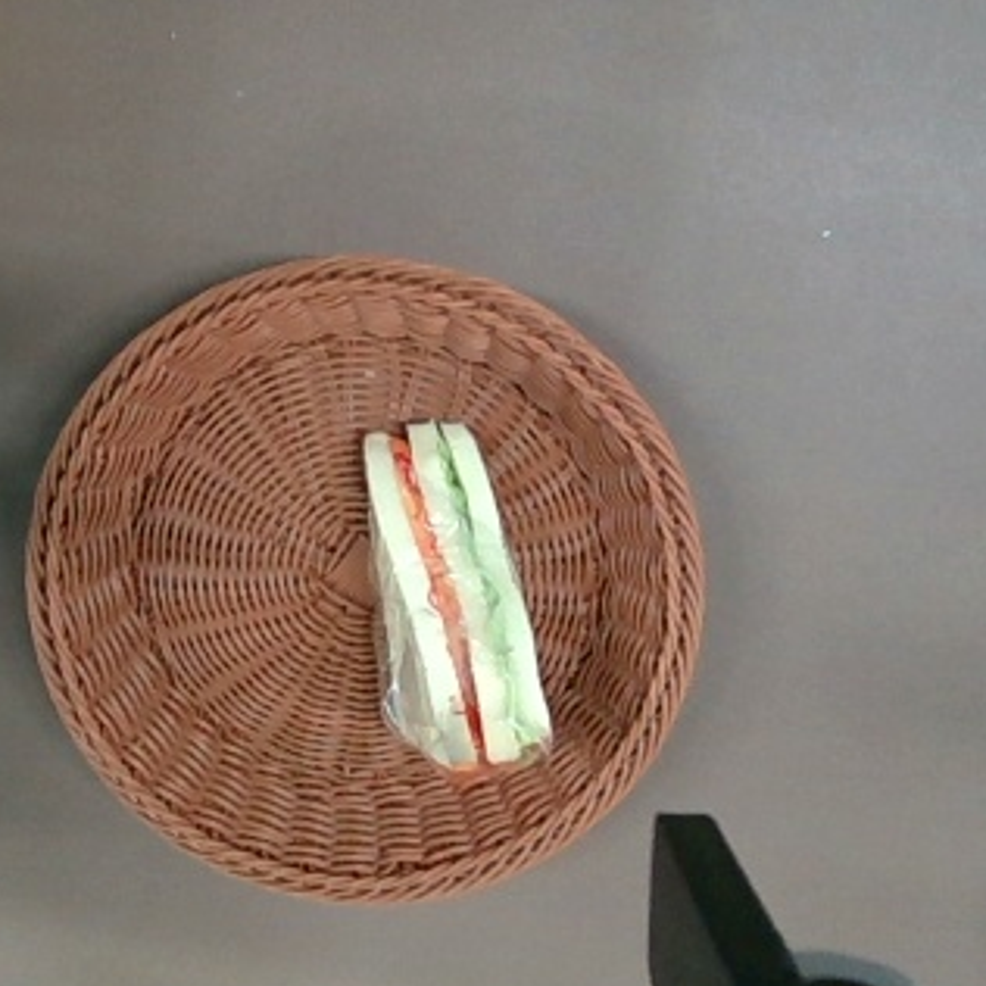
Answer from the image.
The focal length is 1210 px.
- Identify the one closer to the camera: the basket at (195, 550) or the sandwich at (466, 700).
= sandwich
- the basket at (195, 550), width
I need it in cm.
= 29.2
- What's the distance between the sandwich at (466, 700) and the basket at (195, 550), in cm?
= 16.6
